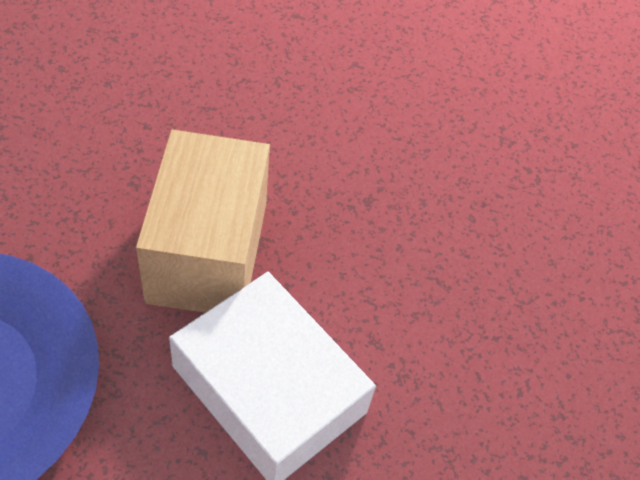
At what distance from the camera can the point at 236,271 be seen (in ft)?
1.464

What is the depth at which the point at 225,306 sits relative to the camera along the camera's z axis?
449 mm

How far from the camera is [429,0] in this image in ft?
2.166

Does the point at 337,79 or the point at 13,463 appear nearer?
the point at 13,463

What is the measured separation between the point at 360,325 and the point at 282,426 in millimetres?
96

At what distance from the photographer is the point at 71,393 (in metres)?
0.437

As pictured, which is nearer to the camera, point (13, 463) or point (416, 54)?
point (13, 463)

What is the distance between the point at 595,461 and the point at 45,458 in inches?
11.20

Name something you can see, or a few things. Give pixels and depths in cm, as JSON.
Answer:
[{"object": "block", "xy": [203, 221], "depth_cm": 45.2}]

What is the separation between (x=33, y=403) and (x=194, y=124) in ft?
0.704

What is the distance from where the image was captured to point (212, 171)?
1.549ft

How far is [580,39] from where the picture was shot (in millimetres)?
650

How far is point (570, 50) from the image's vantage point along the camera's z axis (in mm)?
642

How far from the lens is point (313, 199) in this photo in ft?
1.770

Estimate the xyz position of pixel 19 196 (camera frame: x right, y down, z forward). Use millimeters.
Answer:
(-184, -27, 521)

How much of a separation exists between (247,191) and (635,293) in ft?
0.807

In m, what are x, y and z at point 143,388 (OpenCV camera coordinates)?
(-0.095, 0.080, 0.456)

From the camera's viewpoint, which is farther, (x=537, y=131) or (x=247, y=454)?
(x=537, y=131)
